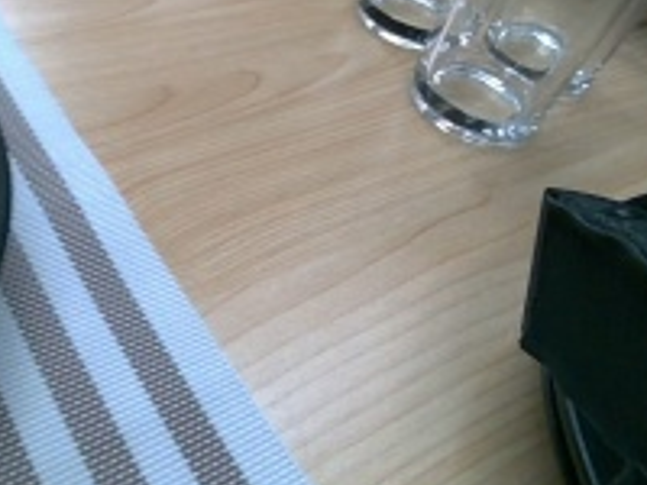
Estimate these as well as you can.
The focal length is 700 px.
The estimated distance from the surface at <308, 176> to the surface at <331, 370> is 0.08 meters.
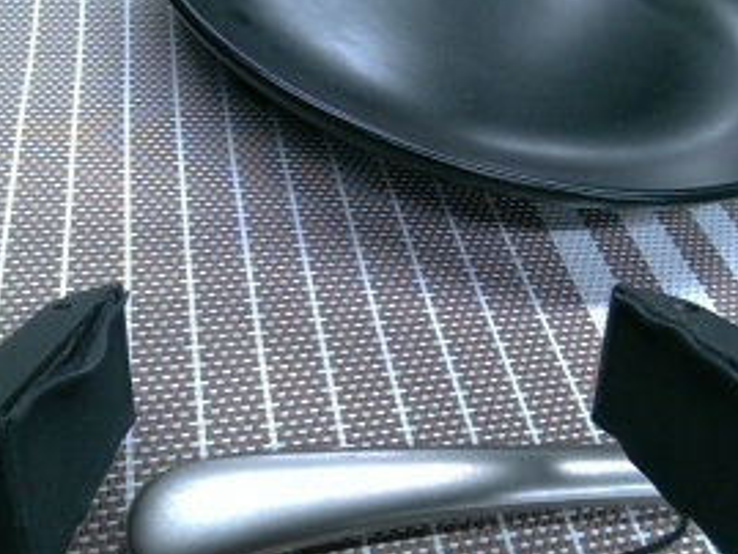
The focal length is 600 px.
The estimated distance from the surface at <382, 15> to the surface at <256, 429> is 0.14 meters.
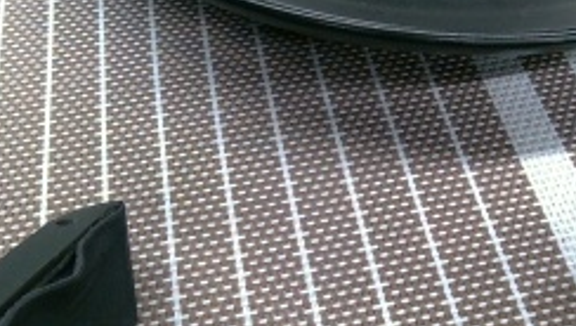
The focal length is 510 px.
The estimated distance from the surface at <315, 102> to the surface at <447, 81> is 0.03 meters.
